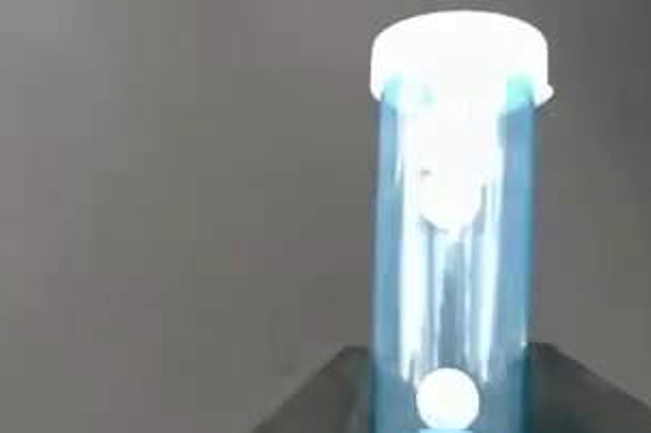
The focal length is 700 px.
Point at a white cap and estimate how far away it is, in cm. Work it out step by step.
Location: (447, 44)
Endpoints: (374, 52), (546, 59)
Apparent size = sqrt((546 - 374)**2 + (59 - 52)**2) = 172 px
Real size ~ 2.5 cm
Distance = focal length * real size / apparent size = 700 * 2.5 / 172 = 10.2 cm
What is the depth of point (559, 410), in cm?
8.3
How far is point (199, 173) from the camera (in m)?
0.285
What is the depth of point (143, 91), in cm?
31.5
